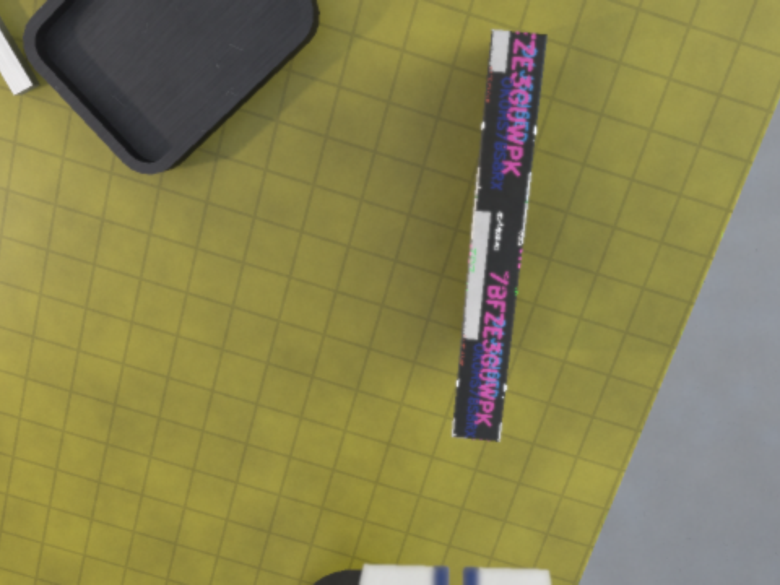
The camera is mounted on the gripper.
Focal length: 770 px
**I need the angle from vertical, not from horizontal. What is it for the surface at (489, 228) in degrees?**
90 degrees

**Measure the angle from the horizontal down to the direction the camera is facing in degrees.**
73 degrees

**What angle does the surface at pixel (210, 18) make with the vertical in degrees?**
90 degrees

